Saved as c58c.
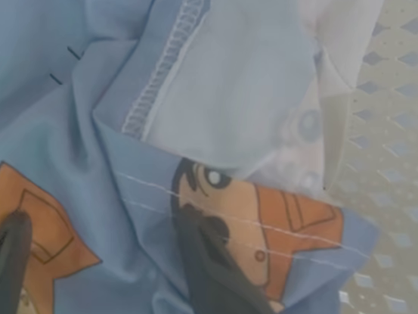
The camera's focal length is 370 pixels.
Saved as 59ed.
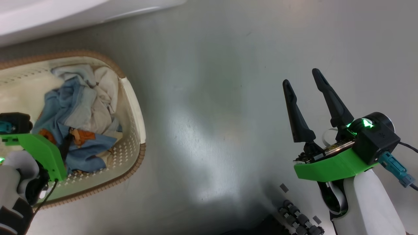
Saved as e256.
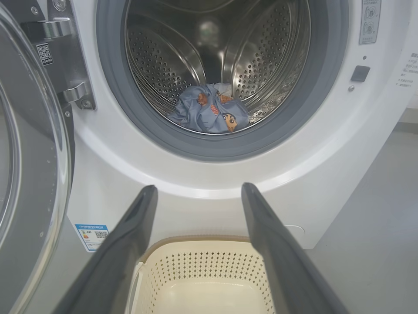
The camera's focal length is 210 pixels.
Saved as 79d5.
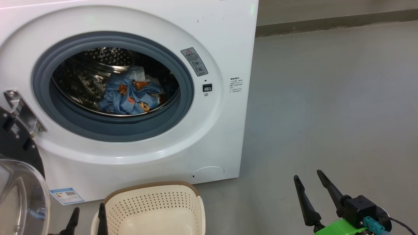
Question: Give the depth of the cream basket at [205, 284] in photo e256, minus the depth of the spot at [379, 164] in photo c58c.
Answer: 0.308 m

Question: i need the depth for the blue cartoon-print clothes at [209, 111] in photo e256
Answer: approximately 0.404 m

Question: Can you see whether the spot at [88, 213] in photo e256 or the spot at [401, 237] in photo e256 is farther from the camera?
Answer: the spot at [401, 237] in photo e256

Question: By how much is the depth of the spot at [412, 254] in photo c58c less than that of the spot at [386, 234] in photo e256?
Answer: 0.464 m

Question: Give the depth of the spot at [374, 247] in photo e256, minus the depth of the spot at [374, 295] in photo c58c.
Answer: 0.422 m

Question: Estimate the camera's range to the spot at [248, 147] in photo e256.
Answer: approximately 0.357 m

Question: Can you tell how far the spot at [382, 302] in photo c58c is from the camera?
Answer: approximately 0.155 m

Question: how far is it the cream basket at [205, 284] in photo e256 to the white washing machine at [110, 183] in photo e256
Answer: approximately 0.301 m

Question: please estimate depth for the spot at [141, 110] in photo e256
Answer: approximately 0.306 m

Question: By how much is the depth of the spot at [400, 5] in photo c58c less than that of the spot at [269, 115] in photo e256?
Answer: 0.250 m

